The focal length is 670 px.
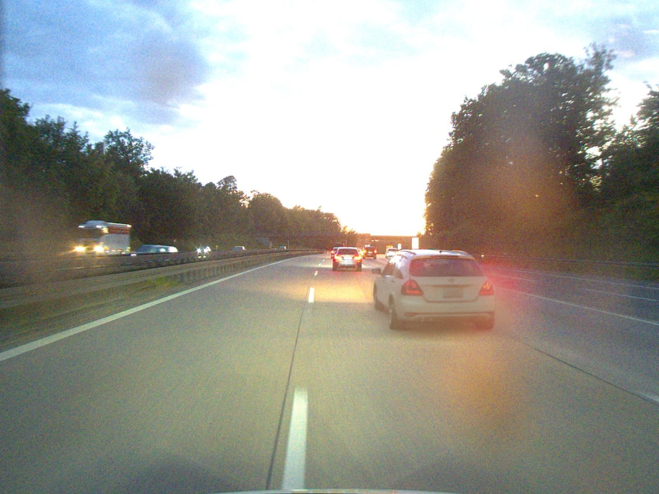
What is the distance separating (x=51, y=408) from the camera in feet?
20.2

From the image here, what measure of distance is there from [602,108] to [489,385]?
262ft

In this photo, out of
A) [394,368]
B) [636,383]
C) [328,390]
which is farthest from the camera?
[394,368]

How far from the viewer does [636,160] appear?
6336cm

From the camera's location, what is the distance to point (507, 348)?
10116mm

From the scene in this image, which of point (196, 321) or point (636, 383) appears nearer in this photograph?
point (636, 383)

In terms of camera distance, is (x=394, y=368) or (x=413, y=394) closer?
(x=413, y=394)

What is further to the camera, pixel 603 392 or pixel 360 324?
pixel 360 324

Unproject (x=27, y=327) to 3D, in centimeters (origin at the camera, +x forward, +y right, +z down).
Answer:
(1171, -539, 136)

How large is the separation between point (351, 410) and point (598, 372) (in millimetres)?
3744

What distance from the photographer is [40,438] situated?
5.13 m

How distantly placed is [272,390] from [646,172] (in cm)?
6374

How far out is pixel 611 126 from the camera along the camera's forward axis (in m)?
81.0

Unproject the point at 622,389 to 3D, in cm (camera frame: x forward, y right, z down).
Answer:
(735, 320, 148)

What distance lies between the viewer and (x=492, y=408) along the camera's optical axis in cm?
629

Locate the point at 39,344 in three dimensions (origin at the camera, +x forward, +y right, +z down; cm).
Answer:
(995, -439, 140)

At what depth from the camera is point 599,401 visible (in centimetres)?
669

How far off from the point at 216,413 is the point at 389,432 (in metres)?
1.66

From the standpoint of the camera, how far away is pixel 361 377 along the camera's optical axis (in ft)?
25.4

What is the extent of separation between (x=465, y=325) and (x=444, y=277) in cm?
76

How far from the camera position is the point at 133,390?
6.87 m

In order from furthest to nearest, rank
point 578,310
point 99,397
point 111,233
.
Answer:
point 111,233, point 578,310, point 99,397

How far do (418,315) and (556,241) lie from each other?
59.2 metres
